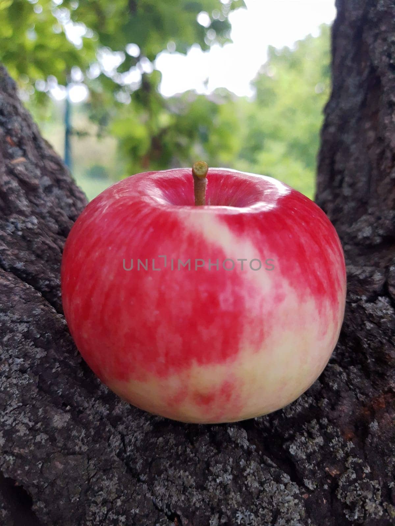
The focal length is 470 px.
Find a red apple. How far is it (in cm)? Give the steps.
Pixel: (205, 303)
Edges: (62, 274), (342, 312)
Apparent size = √((342 - 62)² + (312 - 274)²) = 283 px
Actual size ≈ 7.3 cm
Depth = focal length × actual size / apparent size = 470 × 7.3 / 283 = 12.1 cm
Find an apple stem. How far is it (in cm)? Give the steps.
Pixel: (200, 182)
Edges: (199, 205), (200, 161)
Apparent size = √((200 - 199)² + (205 - 161)²) = 44 px
Actual size ≈ 1.3 cm
Depth = focal length × actual size / apparent size = 470 × 1.3 / 44 = 13.9 cm
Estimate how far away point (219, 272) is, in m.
0.120
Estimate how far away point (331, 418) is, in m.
0.136
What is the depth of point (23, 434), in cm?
12.7
